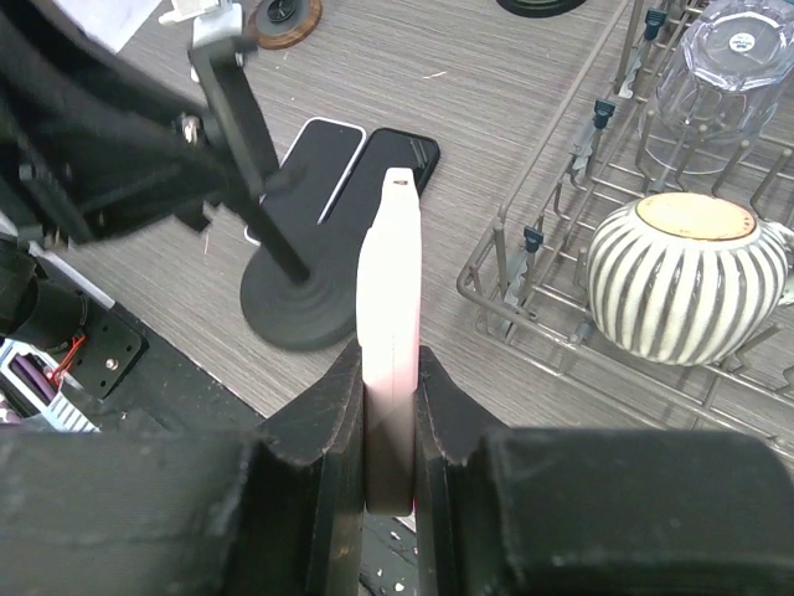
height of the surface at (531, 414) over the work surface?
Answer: Relative to the work surface, the height of the surface at (531, 414) is 0.0 cm.
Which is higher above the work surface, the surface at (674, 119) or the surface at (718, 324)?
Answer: Of the surface at (674, 119) and the surface at (718, 324), the surface at (718, 324) is higher.
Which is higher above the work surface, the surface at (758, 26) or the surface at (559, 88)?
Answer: The one that's higher is the surface at (758, 26).
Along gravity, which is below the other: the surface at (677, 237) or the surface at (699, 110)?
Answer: Of the surface at (677, 237) and the surface at (699, 110), the surface at (699, 110) is lower.
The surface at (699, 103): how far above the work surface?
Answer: Relative to the work surface, the height of the surface at (699, 103) is 10.4 cm.
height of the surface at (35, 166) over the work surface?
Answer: Relative to the work surface, the height of the surface at (35, 166) is 27.1 cm.
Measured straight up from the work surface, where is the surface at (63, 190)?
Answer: Relative to the work surface, the height of the surface at (63, 190) is 25.7 cm.
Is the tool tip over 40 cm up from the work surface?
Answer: No
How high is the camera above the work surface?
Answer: The camera is 38.8 cm above the work surface.
